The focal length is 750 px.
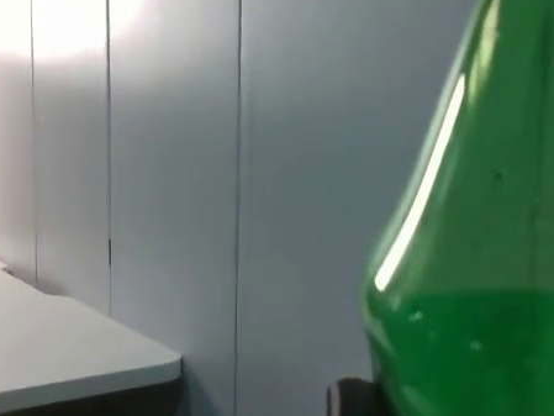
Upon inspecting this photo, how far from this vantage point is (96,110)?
1248mm

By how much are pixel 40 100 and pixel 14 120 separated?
0.18m

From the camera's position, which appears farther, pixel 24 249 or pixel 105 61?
pixel 24 249

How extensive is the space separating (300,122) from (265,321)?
228 mm

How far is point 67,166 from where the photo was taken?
137.1 centimetres

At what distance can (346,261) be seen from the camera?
2.407 ft

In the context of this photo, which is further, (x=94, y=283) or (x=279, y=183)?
(x=94, y=283)

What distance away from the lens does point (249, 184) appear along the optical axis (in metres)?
0.87

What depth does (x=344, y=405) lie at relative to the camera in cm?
10.5

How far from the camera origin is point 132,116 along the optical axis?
1.13m

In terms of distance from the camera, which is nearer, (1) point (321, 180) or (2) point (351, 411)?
(2) point (351, 411)

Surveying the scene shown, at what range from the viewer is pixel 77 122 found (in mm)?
1323

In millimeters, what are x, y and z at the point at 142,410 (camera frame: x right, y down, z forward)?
(-200, 302, 1109)

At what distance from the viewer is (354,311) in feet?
2.38

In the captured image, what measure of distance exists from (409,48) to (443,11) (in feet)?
0.14

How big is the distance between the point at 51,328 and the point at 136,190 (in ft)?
0.86

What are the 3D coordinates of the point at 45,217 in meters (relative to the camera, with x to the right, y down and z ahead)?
(-0.462, 0.020, 1.482)

